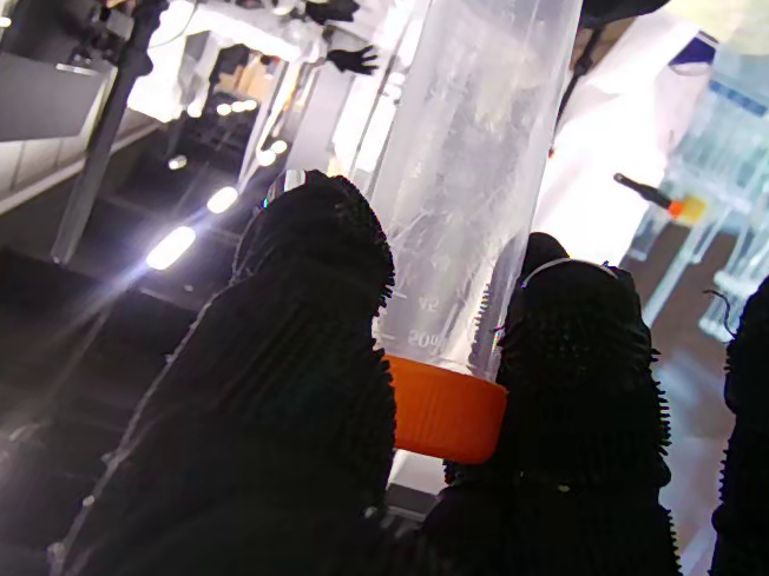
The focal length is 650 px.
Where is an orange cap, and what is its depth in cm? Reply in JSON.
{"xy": [442, 410], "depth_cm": 11.4}
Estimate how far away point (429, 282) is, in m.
0.12
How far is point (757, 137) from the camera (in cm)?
96.1
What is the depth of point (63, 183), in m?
5.08
